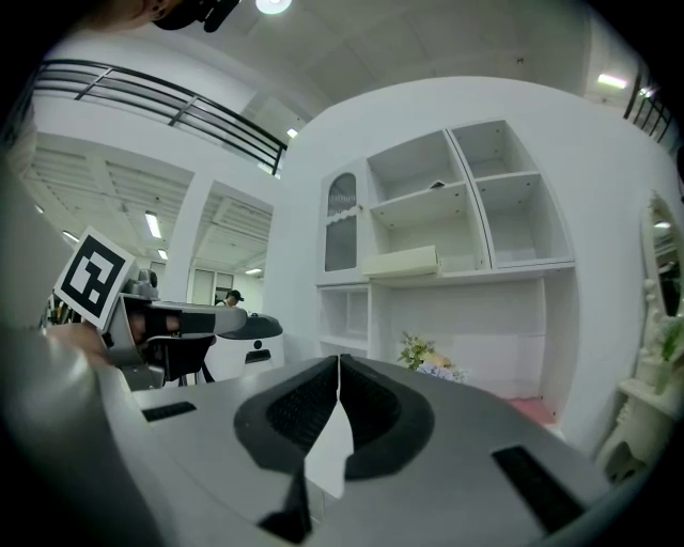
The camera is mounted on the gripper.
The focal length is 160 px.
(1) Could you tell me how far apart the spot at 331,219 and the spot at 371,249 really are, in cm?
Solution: 27 centimeters.
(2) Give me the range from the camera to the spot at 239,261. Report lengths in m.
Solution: 4.11 meters.
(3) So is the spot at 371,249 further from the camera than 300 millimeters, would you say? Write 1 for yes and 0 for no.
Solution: 1
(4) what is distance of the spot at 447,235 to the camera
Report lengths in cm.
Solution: 64 centimeters.
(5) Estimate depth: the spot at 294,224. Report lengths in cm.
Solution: 141 centimeters.
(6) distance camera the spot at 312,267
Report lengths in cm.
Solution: 115 centimeters.
